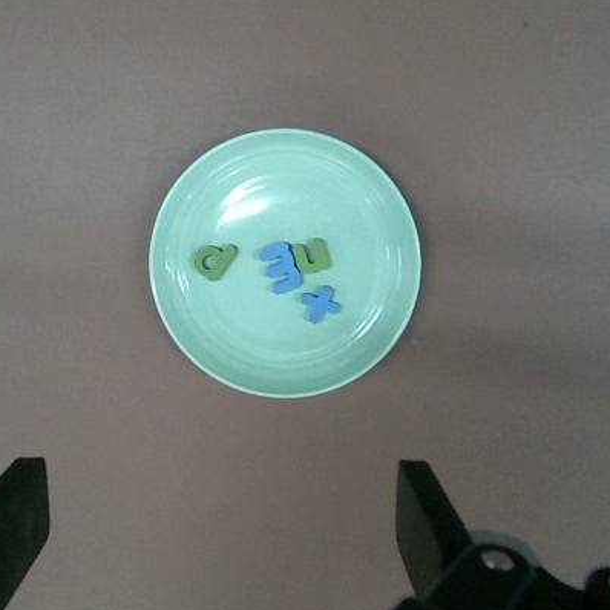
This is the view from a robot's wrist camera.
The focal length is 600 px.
I need to know whether the green plate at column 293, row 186 is less than 10cm from the hand's fingertips. Yes or no?
no
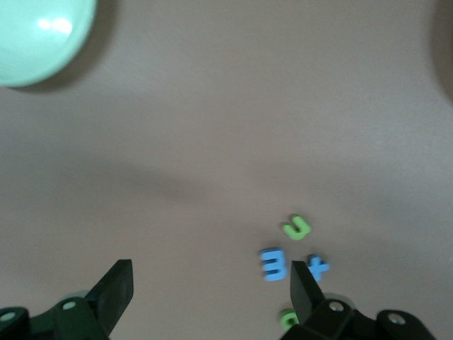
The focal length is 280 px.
I need to know whether the green plate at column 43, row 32 is less than 40cm from the hand's fingertips. Yes or no?
yes
